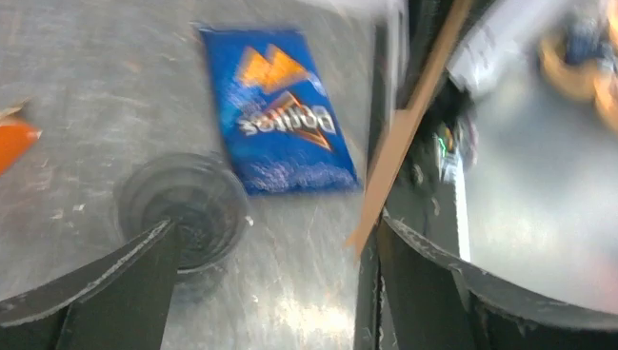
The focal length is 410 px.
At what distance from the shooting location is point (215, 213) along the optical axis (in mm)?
369

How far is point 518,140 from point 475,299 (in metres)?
0.733

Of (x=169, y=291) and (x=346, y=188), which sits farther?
(x=346, y=188)

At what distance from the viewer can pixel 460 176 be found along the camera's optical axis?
0.654m

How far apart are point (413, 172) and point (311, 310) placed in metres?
0.264

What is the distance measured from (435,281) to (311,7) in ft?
2.483

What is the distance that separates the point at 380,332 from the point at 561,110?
1.904ft

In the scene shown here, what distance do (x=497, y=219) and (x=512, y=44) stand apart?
26.8cm

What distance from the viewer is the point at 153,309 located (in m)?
0.116

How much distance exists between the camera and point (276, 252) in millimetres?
517

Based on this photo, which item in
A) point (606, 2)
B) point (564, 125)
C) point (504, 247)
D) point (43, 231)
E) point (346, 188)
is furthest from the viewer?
point (606, 2)

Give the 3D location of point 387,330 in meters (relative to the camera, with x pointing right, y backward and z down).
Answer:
(0.095, -0.508, 0.191)

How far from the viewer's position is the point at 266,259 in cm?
50.9

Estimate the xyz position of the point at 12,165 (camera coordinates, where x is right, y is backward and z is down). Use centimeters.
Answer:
(-36.4, -47.9, -1.1)

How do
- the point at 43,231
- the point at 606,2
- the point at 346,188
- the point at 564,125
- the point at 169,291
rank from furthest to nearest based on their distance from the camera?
the point at 606,2
the point at 564,125
the point at 346,188
the point at 43,231
the point at 169,291

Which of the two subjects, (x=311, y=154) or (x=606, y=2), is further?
(x=606, y=2)

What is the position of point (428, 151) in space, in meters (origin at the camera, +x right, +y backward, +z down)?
(0.184, -0.653, -0.036)

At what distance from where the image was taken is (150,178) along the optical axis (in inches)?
13.55

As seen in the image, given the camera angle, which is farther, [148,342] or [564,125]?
[564,125]

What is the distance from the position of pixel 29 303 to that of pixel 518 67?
0.925 metres

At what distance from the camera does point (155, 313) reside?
0.390ft

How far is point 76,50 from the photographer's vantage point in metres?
0.587

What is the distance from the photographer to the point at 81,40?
1.964 feet
